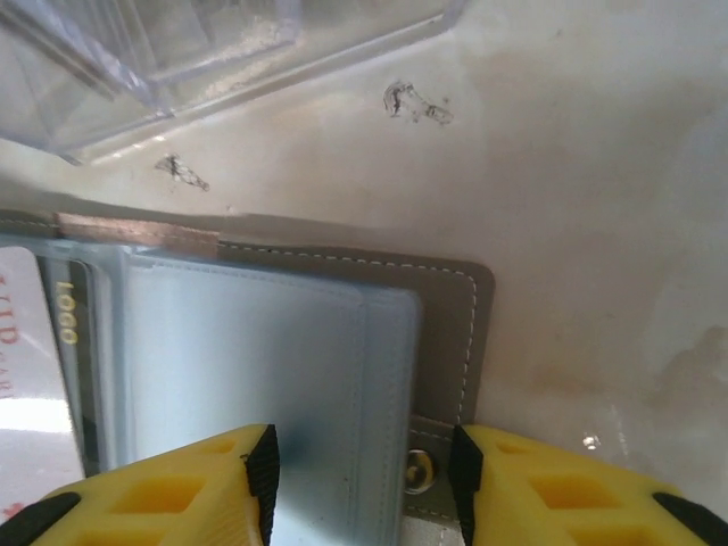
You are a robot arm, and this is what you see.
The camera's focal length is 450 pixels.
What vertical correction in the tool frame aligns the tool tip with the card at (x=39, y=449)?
Down by 16 millimeters
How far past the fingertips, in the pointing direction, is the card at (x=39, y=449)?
14 millimeters
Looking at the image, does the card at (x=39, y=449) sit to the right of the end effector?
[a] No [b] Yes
[a] No
